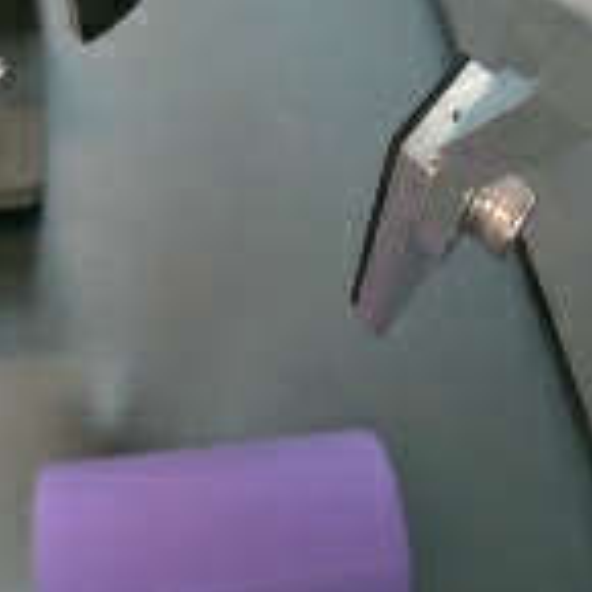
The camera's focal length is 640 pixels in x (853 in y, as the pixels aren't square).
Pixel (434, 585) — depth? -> 9.0 inches.
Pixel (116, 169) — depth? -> 10.7 inches.
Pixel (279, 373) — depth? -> 9.8 inches.
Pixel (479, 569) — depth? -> 9.2 inches.
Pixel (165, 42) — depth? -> 12.1 inches.
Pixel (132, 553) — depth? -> 6.4 inches.
